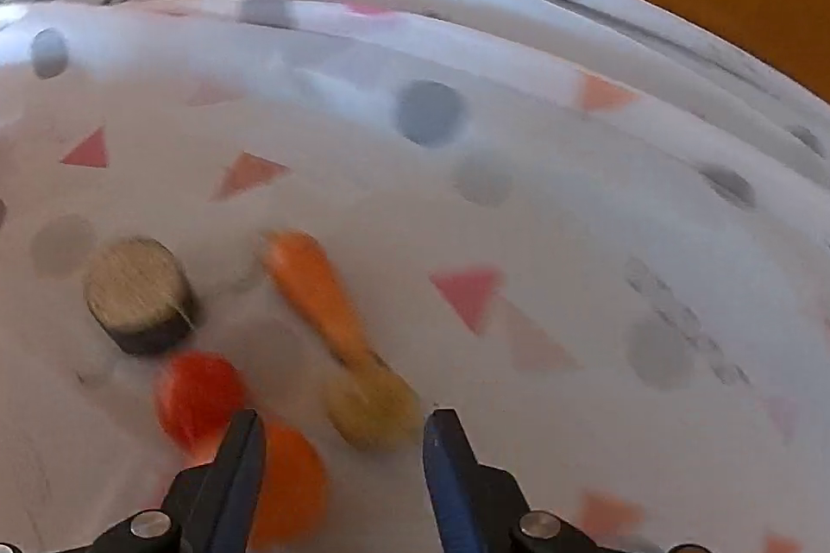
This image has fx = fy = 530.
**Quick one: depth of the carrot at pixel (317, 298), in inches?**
Somewhere near 7.0 inches.

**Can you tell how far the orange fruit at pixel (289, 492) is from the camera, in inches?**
I'd say 5.1 inches.

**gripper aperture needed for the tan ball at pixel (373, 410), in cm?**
My estimate is 2.7 centimetres.

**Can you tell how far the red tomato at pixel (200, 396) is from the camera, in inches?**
About 6.1 inches.

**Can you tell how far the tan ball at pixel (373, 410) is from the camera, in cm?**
Maybe 15.2 centimetres.

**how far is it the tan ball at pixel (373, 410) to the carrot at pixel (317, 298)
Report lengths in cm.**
It comes to 4.5 centimetres.

